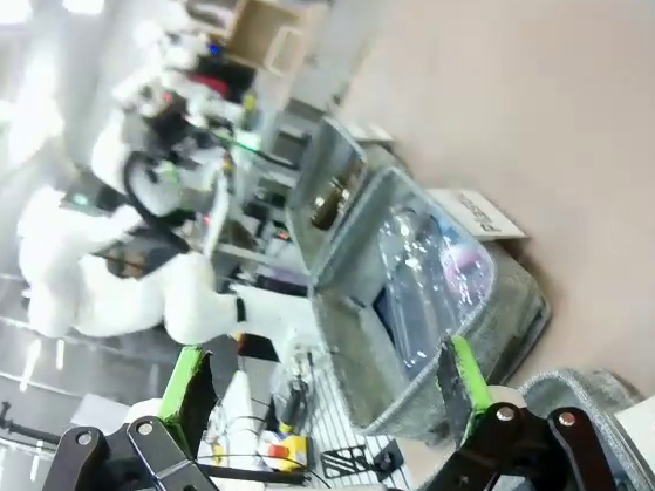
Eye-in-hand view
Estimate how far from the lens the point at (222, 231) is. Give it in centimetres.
approximately 247.1 centimetres
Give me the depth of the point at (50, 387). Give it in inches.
approximately 100.4 inches
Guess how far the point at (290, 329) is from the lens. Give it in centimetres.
approximately 101.7 centimetres
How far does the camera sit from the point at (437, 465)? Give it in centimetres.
approximately 42.9 centimetres
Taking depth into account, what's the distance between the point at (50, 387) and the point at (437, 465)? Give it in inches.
approximately 123.3 inches
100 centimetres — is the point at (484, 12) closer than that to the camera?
yep
